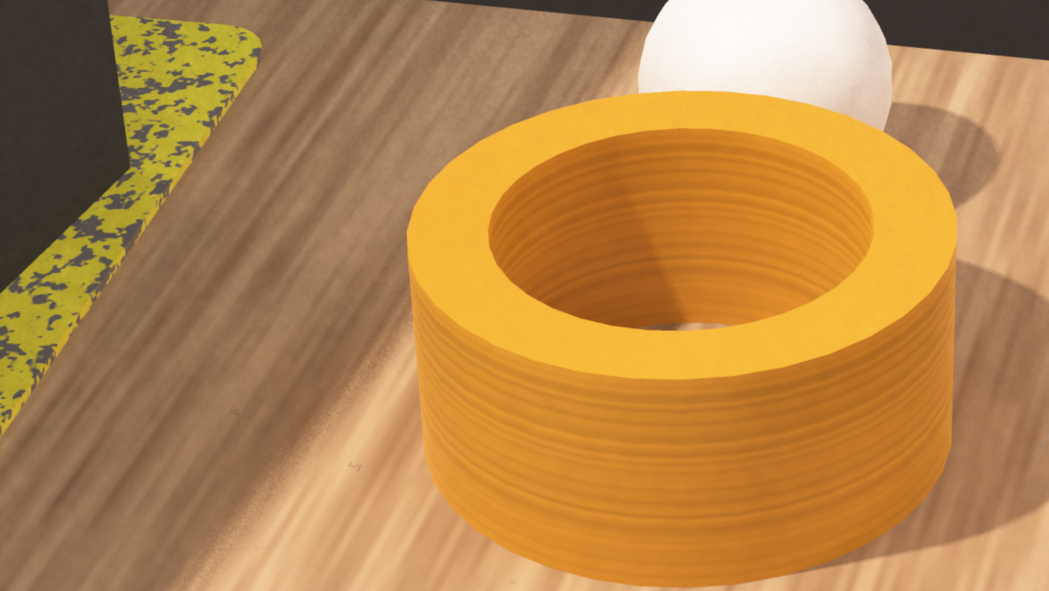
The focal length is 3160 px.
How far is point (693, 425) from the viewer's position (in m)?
0.582

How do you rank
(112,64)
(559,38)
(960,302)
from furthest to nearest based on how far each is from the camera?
(559,38), (112,64), (960,302)

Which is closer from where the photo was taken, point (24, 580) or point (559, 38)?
point (24, 580)

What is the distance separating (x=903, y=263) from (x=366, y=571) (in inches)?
4.69

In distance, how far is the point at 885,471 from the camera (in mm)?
605

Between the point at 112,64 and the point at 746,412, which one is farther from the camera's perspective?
the point at 112,64

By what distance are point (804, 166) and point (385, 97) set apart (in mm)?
155

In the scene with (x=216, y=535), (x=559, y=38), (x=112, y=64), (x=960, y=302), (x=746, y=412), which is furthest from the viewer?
(x=559, y=38)

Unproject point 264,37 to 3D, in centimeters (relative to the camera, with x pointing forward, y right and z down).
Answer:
(79.9, -6.6, -6.5)

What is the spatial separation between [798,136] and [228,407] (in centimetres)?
13.1

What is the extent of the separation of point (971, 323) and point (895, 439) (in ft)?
0.252

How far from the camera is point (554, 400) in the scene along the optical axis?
23.09 inches

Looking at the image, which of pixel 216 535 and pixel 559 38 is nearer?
pixel 216 535

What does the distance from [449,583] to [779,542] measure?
64mm

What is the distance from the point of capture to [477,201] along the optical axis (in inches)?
24.92

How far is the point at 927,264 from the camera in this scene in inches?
23.80

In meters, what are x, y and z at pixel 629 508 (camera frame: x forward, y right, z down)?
(0.594, 0.020, 0.040)

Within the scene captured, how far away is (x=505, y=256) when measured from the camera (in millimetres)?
642

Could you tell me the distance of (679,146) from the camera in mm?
656

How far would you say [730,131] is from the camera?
652 mm

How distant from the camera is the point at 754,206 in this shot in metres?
0.659

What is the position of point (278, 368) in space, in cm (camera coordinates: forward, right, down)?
(67.3, -5.2, 1.6)

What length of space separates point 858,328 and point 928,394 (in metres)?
0.030
